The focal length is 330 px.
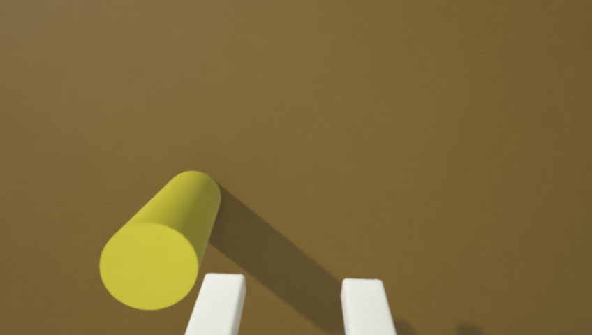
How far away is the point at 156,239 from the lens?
0.12 m

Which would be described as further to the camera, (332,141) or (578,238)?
(578,238)

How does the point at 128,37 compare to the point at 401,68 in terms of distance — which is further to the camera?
the point at 401,68

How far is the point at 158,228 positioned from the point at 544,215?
25.5 cm

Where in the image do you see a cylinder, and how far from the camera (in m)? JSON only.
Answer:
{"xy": [162, 244], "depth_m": 0.115}

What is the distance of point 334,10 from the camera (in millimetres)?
192

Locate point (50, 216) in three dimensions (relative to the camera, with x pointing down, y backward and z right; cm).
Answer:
(2.9, -19.4, -14.2)

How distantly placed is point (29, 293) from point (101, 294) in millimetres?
40

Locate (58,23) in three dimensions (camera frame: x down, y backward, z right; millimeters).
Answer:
(-76, -176, -125)

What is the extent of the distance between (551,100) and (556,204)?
74mm

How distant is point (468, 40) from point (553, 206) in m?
0.13

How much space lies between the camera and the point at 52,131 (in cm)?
18.5

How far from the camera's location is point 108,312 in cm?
20.9

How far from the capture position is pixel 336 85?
20.1 cm

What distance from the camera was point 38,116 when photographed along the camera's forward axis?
183mm

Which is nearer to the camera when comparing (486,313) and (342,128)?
(342,128)

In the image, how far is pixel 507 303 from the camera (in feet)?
0.81

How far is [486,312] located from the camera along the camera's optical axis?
0.25m
